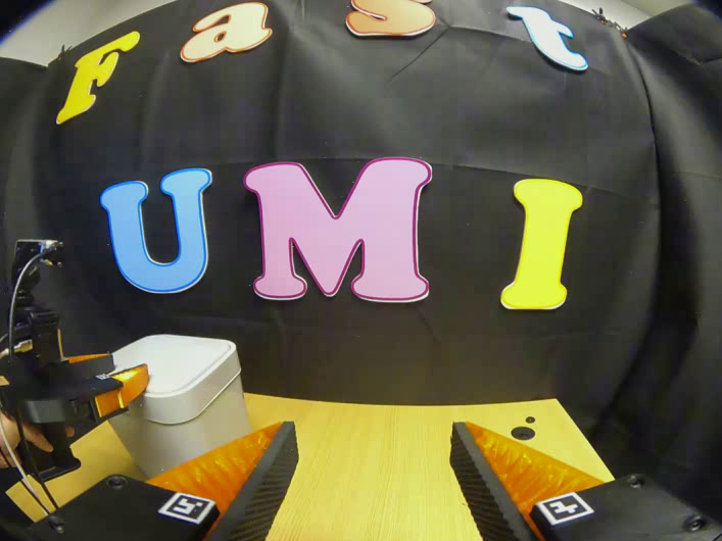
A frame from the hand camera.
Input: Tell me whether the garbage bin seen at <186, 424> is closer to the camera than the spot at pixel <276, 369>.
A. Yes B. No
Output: A
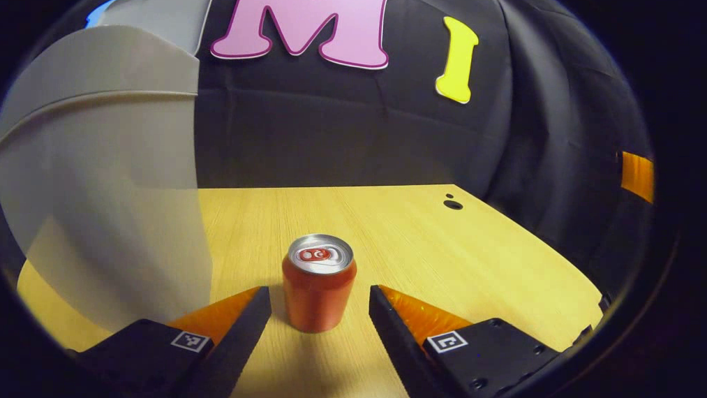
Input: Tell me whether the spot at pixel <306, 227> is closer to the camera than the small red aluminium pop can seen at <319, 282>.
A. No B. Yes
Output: A
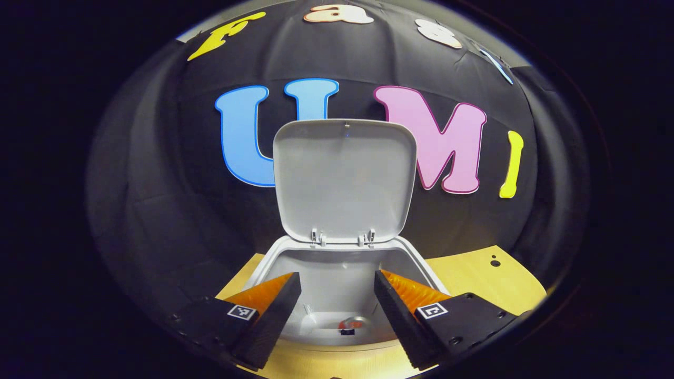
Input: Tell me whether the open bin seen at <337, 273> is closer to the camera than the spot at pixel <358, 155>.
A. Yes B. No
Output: B
